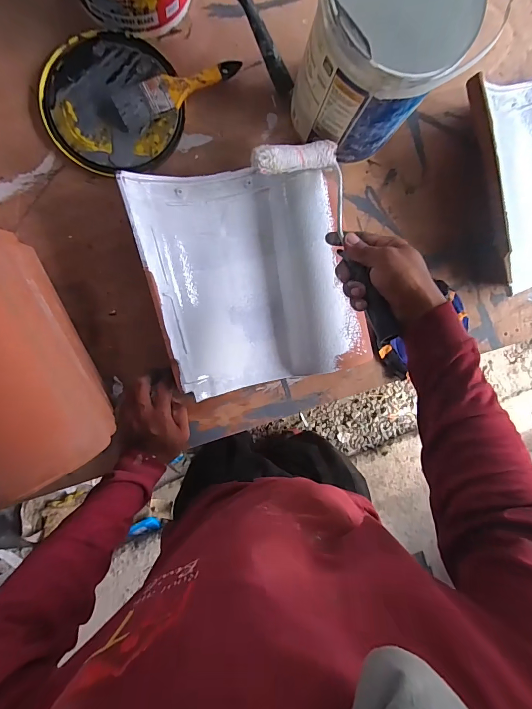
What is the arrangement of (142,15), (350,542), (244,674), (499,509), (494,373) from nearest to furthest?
(244,674)
(499,509)
(350,542)
(142,15)
(494,373)

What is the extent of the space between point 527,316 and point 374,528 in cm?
47.8

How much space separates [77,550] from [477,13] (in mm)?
716

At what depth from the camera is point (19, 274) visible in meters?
0.396

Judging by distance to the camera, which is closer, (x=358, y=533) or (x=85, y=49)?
(x=358, y=533)

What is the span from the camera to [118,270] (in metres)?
0.531

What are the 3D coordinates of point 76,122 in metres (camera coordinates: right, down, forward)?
(-0.269, -0.330, 0.501)

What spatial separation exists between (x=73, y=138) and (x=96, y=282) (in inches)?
7.93

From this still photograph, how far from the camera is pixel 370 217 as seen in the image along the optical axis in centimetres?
57.1

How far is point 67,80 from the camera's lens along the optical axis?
0.498 m

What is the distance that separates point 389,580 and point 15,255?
1.677 feet

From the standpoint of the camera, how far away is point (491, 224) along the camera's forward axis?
0.543 m

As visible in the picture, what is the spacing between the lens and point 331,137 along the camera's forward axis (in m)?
0.488

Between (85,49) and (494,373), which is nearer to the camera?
(85,49)

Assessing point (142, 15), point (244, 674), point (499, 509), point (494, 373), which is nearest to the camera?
point (244, 674)

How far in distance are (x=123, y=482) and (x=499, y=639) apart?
0.413 metres

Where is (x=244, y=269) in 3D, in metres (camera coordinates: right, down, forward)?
(-0.032, -0.128, 0.532)

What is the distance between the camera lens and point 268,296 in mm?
542

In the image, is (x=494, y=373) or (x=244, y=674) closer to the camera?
(x=244, y=674)

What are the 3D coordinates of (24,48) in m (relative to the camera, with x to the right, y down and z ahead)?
(-0.341, -0.432, 0.498)

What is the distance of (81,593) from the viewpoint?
14.23 inches

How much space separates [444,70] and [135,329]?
0.494 meters

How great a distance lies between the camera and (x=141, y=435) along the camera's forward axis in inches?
19.62
